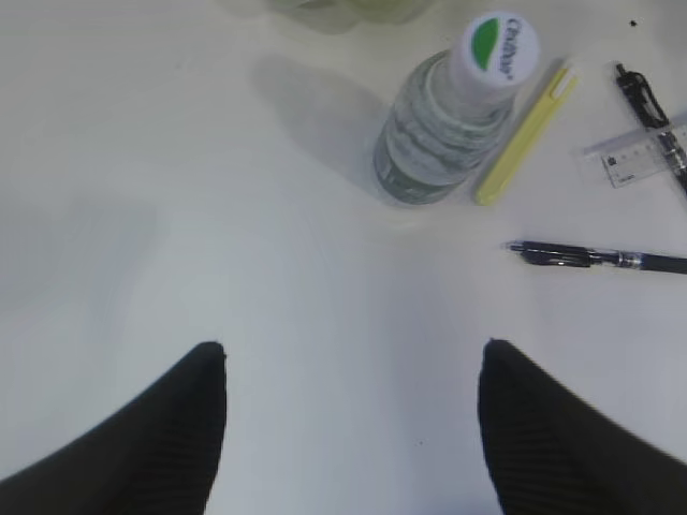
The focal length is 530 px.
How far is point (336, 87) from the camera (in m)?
0.381
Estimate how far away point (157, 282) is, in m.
0.352
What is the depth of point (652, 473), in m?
0.069
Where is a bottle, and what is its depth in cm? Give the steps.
Pixel: (452, 112)
Endpoints: (405, 81), (506, 131)
Size in pixels = sqrt((506 - 405)^2 + (131 - 81)^2) = 113 px
Actual size: about 5.4 cm
Distance = focal length * actual size / size in pixels = 530 * 5.4 / 113 = 25.3 cm
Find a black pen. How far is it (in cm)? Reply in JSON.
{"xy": [544, 254], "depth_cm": 36.9}
